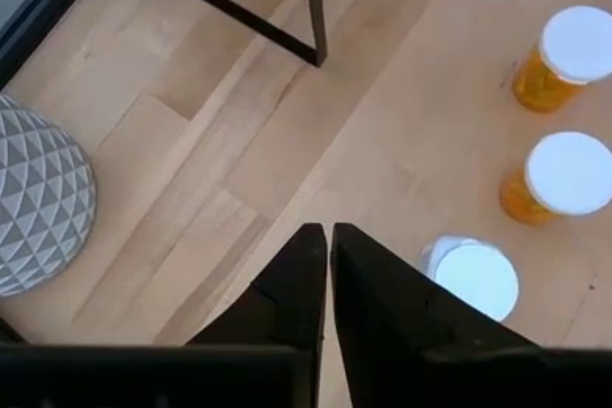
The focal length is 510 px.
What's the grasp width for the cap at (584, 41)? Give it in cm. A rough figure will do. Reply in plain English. Side to side, the width of the cap at (584, 41) is about 4 centimetres.
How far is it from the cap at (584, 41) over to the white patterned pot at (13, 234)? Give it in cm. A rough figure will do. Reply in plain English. The Euclidean distance from the cap at (584, 41) to the white patterned pot at (13, 234) measures 33 centimetres.
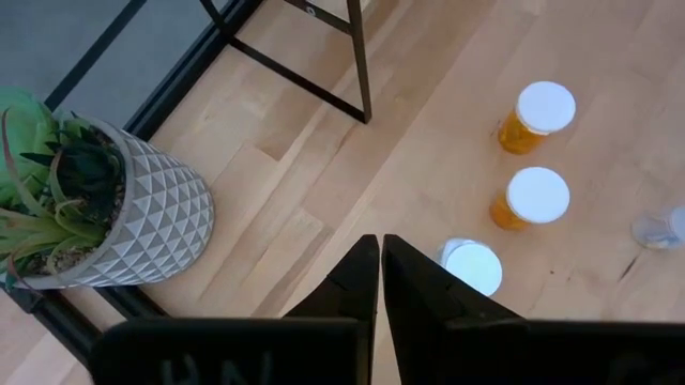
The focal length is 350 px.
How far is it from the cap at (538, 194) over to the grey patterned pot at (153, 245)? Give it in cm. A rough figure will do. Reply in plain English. The Euclidean distance from the cap at (538, 194) to the grey patterned pot at (153, 245) measures 30 centimetres.
